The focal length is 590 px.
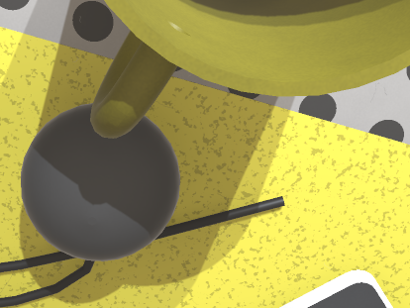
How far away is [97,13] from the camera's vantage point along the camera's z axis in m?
0.217

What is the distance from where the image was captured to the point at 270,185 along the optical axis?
0.815 ft

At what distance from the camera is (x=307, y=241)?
0.260 meters

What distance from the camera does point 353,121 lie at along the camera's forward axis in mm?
239

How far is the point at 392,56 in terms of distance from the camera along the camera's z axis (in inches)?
4.60

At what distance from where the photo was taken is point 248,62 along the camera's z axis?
12.7 centimetres

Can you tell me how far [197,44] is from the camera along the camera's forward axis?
12.6 cm

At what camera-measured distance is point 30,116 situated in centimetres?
23.1

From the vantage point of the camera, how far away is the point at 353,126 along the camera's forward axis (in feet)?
0.788
